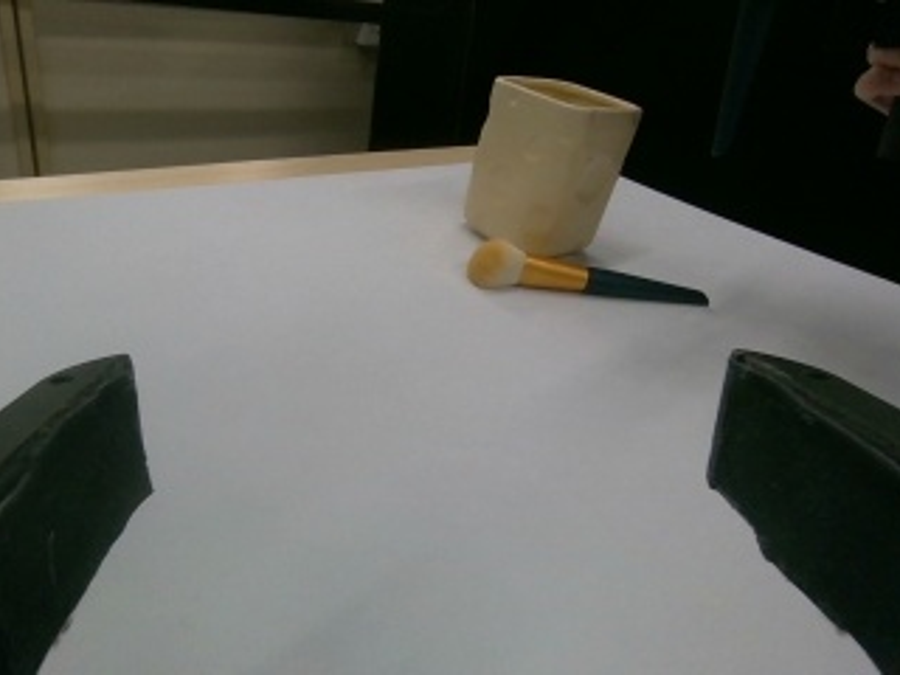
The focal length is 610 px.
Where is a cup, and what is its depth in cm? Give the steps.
Location: (558, 133)
Endpoints: (478, 148), (611, 185)
Span in the image = √((611 - 478)² + (185 - 148)²) = 138 px
Physical span ≈ 9.4 cm
Depth = focal length · physical span / span in the image = 610 · 9.4 / 138 = 41.6 cm
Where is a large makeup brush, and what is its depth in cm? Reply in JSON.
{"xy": [504, 268], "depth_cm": 37.8}
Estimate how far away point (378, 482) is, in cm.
23.1
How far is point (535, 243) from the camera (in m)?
0.417
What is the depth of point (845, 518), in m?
0.070
